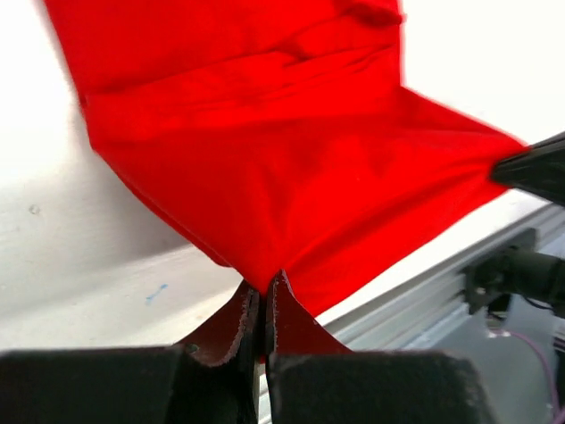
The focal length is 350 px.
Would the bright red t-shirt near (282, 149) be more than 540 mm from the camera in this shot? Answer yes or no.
No.
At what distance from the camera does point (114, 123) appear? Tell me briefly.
About 178 mm from the camera.
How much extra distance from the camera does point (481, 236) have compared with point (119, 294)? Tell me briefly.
Looks like 250 mm.
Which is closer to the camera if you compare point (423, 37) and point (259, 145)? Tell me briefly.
Point (259, 145) is nearer.
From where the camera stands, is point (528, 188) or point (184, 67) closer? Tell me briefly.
It looks like point (184, 67) is nearer.
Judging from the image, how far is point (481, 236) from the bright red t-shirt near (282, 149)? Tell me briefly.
Estimated: 355 mm.
